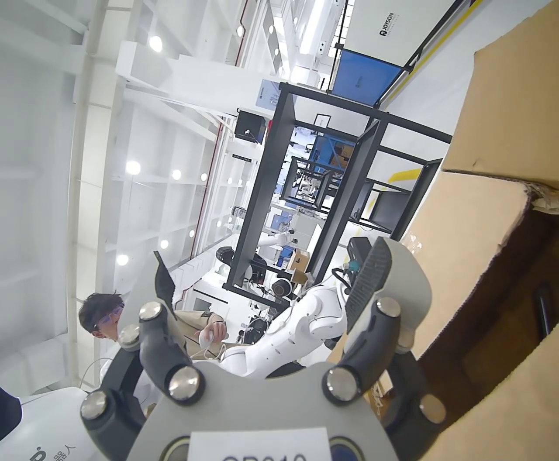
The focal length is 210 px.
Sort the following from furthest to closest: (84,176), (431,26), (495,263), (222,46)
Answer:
(222,46) > (84,176) > (431,26) > (495,263)

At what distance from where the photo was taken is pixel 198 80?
129.63 inches

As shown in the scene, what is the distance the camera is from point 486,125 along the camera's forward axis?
0.16 meters

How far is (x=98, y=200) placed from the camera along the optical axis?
125.91 inches

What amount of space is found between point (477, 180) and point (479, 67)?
120 millimetres

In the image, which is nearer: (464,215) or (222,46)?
(464,215)

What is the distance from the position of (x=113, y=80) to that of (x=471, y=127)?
4.04 meters

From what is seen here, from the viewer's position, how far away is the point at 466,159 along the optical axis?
0.18 metres

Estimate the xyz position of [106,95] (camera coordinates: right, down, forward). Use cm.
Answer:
(-228.4, -193.4, 283.8)

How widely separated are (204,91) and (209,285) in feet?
14.57

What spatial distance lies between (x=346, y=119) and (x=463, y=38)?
1600 millimetres

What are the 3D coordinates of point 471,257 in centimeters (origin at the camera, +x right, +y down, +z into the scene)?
(15.4, 1.9, 15.3)

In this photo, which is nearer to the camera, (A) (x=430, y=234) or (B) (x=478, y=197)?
(B) (x=478, y=197)

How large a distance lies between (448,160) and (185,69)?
427.0 centimetres

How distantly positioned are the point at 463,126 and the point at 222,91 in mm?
3878

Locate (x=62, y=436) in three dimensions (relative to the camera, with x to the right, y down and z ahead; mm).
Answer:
(-321, 316, 297)

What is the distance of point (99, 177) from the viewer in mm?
3110

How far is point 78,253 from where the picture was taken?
11.279ft

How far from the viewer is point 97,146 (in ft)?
9.88

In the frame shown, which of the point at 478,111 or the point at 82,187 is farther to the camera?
the point at 82,187

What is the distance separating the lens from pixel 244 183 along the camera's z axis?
591.4cm

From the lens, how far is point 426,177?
0.93 meters

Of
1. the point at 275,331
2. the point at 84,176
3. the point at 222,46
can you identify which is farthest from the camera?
the point at 222,46
